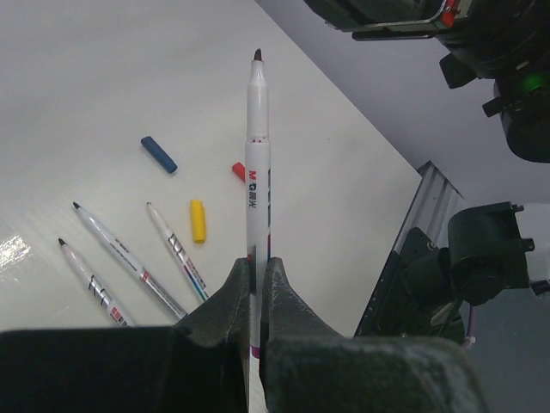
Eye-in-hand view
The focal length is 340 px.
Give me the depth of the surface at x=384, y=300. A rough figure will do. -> 16 in
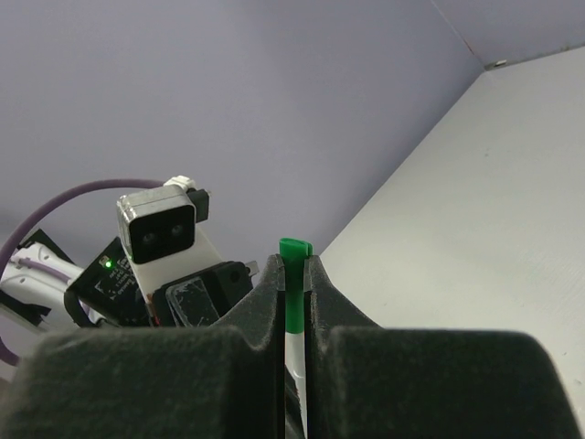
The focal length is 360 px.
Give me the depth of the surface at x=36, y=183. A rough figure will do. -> 26 in
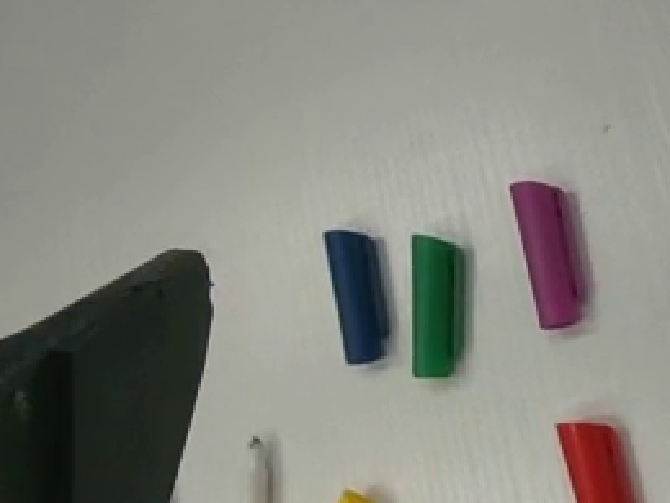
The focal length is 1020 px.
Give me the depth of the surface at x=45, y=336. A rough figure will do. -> 5 in
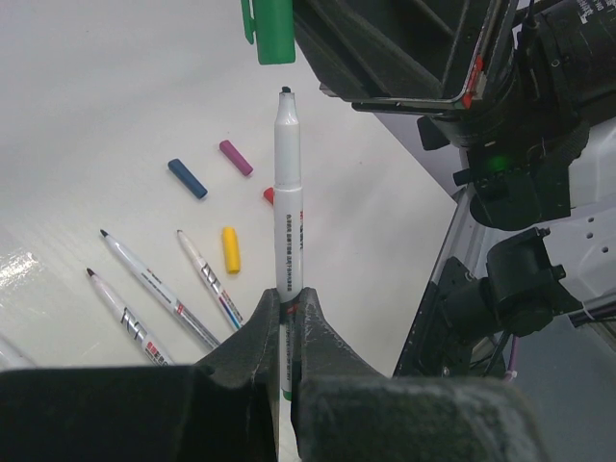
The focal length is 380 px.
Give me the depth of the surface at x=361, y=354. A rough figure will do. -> 14 in
